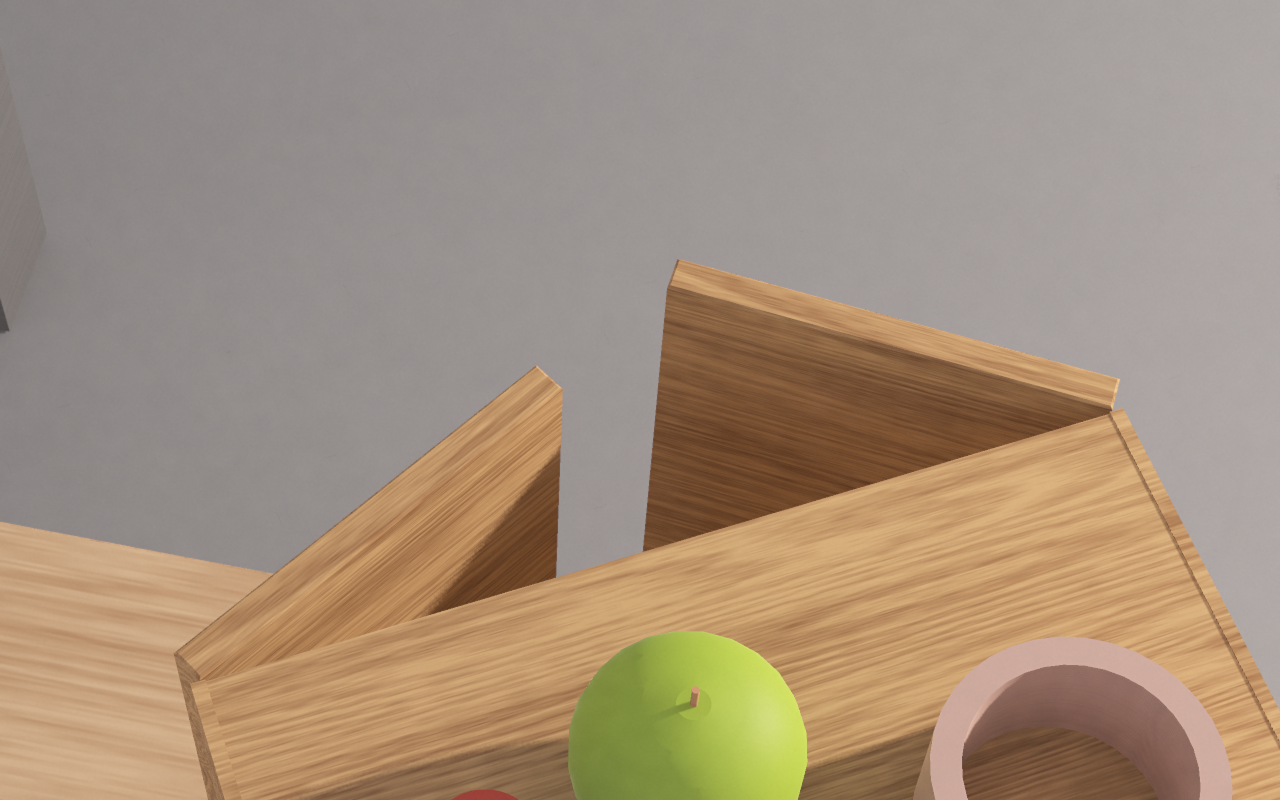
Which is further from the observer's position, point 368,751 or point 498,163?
point 498,163

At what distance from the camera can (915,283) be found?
2.406 meters

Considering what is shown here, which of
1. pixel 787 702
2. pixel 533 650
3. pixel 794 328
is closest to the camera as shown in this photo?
pixel 787 702

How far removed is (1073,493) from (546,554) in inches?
8.87

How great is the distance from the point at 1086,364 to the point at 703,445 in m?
1.325

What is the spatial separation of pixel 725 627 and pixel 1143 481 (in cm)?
16.3

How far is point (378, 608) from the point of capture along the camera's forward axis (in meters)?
0.993

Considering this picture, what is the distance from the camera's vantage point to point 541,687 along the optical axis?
0.922 meters

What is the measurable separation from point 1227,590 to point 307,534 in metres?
0.765

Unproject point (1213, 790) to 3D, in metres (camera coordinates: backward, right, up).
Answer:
(-0.860, 0.182, -0.124)

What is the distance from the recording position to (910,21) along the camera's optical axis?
8.403 ft

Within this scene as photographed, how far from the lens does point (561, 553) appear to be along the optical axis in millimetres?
2250

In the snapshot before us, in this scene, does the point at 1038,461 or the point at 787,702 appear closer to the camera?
the point at 787,702

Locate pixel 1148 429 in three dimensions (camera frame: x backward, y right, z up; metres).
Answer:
(-2.338, 0.437, -0.025)

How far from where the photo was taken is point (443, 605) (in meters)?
1.038

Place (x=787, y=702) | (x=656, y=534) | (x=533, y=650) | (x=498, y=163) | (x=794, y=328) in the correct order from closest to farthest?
(x=787, y=702)
(x=533, y=650)
(x=794, y=328)
(x=656, y=534)
(x=498, y=163)

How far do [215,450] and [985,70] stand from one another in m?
0.803

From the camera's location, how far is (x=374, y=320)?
2.362m

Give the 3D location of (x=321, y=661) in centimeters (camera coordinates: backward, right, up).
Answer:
(-92.3, -10.8, -8.9)

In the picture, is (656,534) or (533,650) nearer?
(533,650)

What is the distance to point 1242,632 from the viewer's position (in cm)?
223.9

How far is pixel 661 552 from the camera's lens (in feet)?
3.119

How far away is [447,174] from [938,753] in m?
1.636
